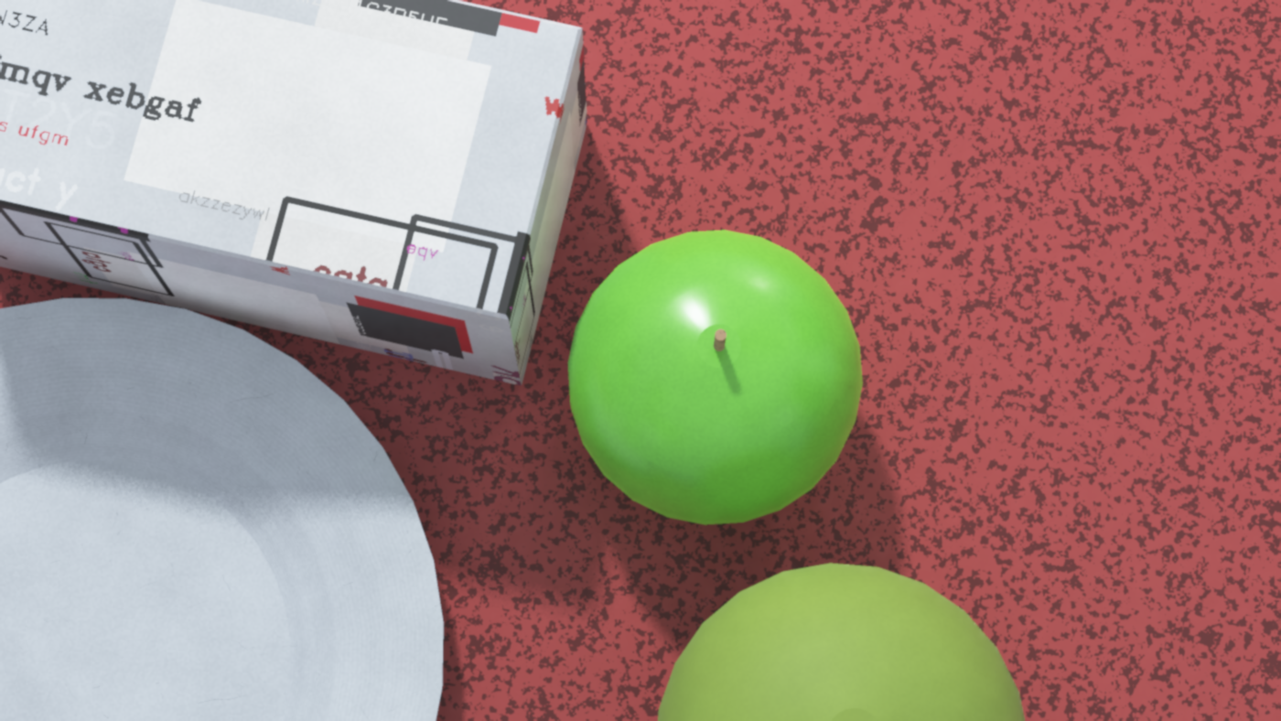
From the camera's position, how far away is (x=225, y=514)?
1.988 ft

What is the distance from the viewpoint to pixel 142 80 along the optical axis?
22.18 inches

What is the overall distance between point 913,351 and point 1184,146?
8.5 centimetres

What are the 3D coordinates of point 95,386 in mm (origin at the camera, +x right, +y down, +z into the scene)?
(-129, 6, 605)

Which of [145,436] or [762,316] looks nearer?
[762,316]

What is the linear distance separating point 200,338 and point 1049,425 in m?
0.203

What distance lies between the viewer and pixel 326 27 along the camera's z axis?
22.30 inches

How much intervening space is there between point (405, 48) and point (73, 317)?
0.355 ft

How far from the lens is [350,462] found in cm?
59.8

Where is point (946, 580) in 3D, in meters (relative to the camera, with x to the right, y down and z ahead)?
(0.072, 0.052, 0.607)

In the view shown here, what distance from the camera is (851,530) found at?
61.0 centimetres

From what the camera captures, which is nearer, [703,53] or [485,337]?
[485,337]

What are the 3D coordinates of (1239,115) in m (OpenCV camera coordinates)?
(0.148, -0.060, 0.633)

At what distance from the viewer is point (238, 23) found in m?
0.567

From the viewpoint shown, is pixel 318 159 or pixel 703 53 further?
pixel 703 53

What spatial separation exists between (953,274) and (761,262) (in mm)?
75

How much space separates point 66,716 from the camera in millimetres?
595

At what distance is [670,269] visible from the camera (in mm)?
566

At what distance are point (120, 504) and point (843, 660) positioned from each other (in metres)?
0.184

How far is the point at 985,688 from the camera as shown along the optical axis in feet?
1.765

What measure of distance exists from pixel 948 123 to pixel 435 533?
16.1 cm
